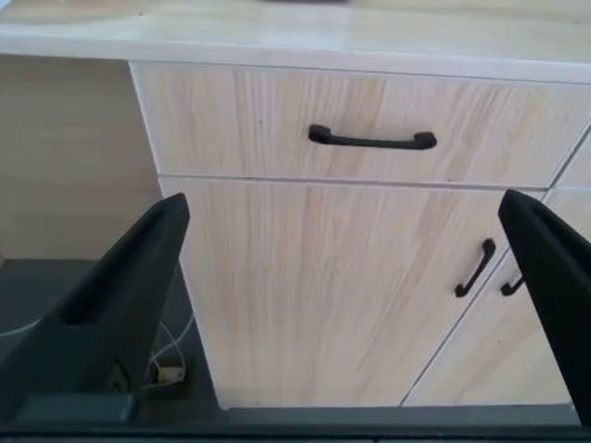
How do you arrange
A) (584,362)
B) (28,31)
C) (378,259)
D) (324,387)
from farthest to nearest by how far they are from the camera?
(324,387) > (378,259) > (28,31) > (584,362)

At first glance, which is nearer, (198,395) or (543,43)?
(543,43)

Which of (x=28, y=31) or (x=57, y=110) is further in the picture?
(x=57, y=110)

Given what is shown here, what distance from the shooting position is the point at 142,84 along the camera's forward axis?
353 mm

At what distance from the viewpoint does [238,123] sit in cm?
38.7

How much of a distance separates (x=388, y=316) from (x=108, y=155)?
0.80 metres

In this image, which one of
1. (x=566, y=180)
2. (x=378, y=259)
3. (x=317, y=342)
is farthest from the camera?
(x=317, y=342)

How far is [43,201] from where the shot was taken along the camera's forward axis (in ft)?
3.90

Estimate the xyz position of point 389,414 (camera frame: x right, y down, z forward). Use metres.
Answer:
(0.279, 0.571, 1.176)

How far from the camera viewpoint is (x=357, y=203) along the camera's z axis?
48.2 centimetres

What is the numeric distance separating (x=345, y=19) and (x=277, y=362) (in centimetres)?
73.6

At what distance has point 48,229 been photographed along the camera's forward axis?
129.0 centimetres

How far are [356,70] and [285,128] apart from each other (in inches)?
3.48

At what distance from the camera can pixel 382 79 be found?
353 mm

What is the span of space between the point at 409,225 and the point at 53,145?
0.93 m

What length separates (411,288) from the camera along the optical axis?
0.65 meters

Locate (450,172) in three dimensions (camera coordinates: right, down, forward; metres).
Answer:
(0.174, -0.055, 0.445)

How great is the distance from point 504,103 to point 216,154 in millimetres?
288

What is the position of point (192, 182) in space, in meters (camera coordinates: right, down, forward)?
(-0.112, -0.043, 0.449)

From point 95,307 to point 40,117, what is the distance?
42.05 inches

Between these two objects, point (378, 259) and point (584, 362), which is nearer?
point (584, 362)

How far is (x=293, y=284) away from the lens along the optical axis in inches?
24.95

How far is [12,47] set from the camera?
1.065 feet
